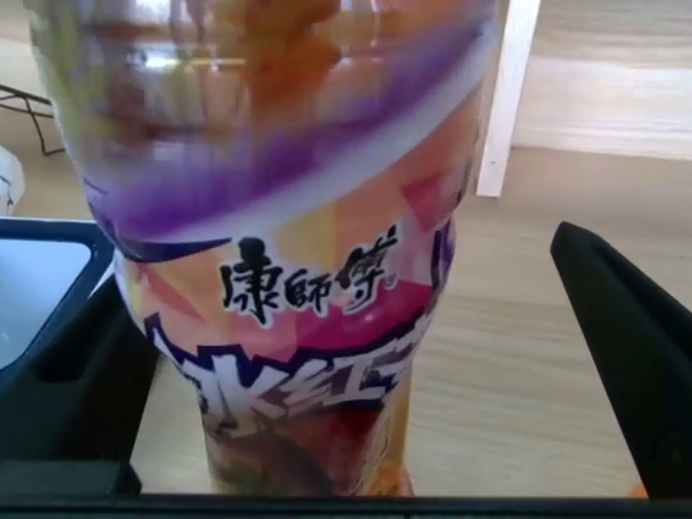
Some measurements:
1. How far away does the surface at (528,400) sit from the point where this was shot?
216 millimetres.
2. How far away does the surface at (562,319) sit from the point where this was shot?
255 millimetres.
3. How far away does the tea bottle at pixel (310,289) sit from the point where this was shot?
60 millimetres.
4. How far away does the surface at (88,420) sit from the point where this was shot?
72 millimetres.
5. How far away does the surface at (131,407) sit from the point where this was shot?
87 millimetres.
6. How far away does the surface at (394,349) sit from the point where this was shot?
72 millimetres.
